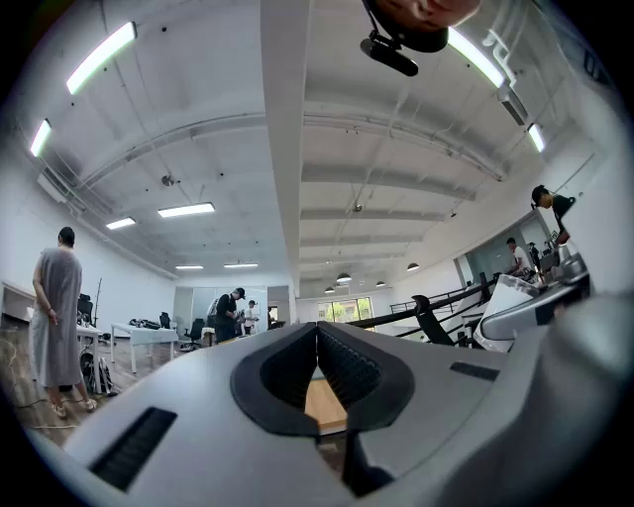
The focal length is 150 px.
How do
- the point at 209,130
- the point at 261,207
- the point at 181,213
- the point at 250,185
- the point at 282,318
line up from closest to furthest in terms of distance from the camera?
the point at 209,130 < the point at 181,213 < the point at 250,185 < the point at 261,207 < the point at 282,318

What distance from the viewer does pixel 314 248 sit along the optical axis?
617.0 cm

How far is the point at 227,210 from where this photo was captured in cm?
359.6

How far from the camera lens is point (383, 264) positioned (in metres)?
8.183

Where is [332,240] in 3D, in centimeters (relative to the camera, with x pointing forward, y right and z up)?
(587.4, 58.8, 45.4)

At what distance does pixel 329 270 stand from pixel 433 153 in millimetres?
6582

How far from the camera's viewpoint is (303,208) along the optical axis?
411.7 cm

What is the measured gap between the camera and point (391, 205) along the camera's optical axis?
430.9 cm

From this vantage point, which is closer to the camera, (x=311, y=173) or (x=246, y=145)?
(x=246, y=145)

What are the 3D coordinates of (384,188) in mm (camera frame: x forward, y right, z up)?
(3614, 1792, 1680)

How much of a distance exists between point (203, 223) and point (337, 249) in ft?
16.750

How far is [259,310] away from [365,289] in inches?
225.60

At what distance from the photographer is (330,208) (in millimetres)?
4246

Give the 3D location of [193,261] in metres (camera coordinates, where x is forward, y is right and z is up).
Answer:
(5.594, -5.565, -0.468)

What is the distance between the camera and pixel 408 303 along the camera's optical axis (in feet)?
23.120

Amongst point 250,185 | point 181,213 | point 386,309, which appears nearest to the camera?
point 181,213

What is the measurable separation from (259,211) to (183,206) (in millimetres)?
2026

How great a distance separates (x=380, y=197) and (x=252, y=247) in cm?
492.2

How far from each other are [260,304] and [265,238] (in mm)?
2826

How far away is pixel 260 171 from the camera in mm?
2724

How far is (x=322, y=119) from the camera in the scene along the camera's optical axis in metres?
1.710

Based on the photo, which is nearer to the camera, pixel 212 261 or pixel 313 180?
pixel 313 180

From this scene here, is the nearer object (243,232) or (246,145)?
(246,145)
